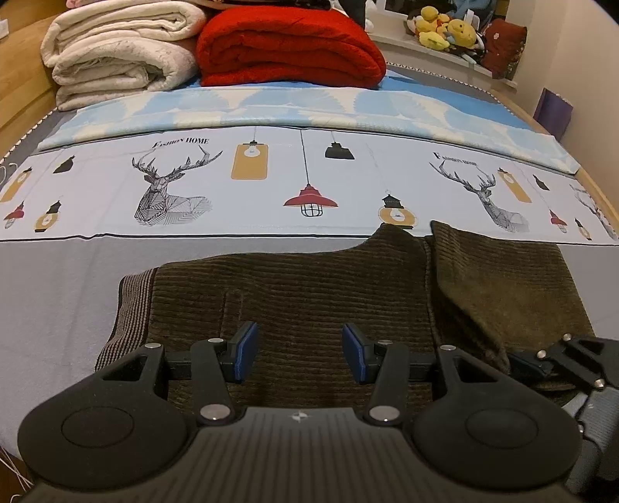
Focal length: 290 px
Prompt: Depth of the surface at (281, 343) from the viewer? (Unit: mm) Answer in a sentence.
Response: The distance from the camera to the surface at (281, 343) comes out to 263 mm.

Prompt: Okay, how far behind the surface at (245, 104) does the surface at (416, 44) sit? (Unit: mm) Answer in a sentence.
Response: Seen from the camera, the surface at (416, 44) lies further off than the surface at (245, 104) by about 382 mm.

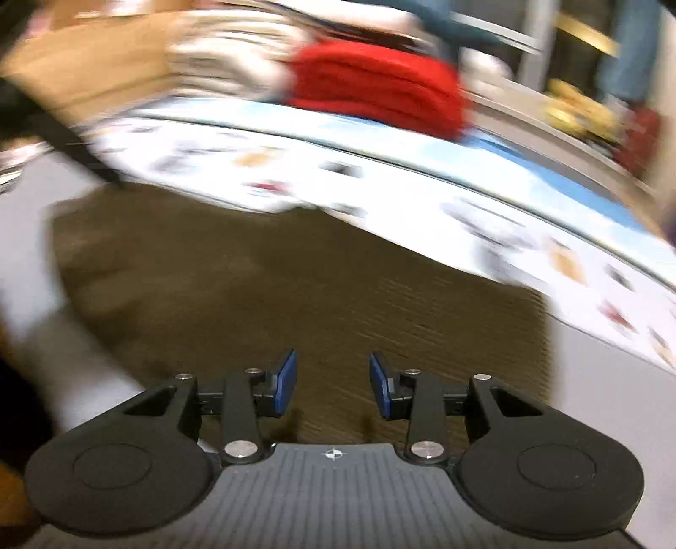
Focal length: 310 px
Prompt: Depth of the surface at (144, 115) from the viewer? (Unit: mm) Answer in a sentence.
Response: The distance from the camera to the surface at (144, 115) comes out to 821 mm.

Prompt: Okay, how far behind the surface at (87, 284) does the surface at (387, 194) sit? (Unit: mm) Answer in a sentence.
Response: Seen from the camera, the surface at (387, 194) lies further off than the surface at (87, 284) by about 258 mm.

